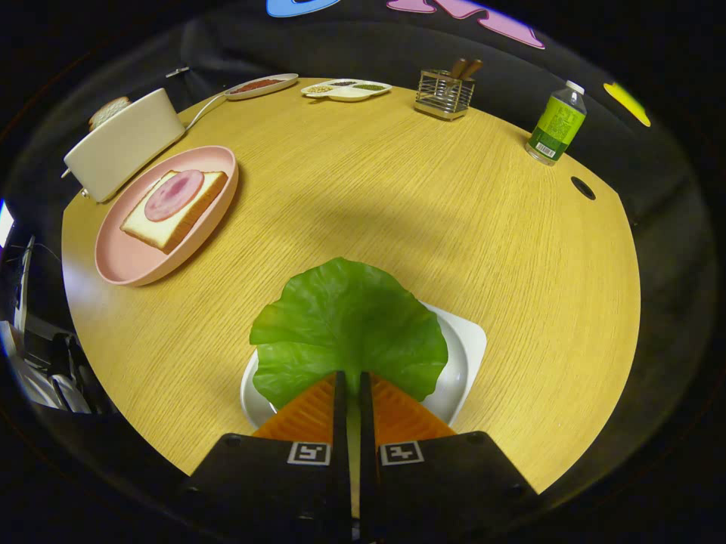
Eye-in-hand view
[INFO] the round wooden table at (395, 196) depth (from camera): 9.2 inches.
[INFO] lens-to-white square tray at (467, 355) distance: 5.9 inches.
[INFO] the green lettuce leaf at (346, 332) depth (from camera): 5.7 inches.
